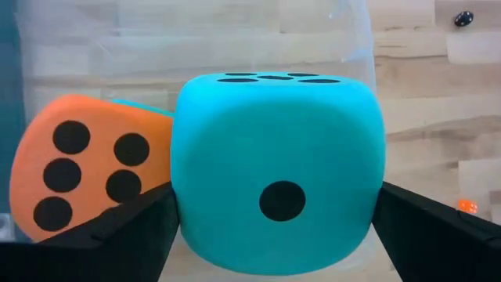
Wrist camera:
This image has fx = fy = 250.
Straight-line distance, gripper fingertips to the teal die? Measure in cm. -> About 2.4 cm
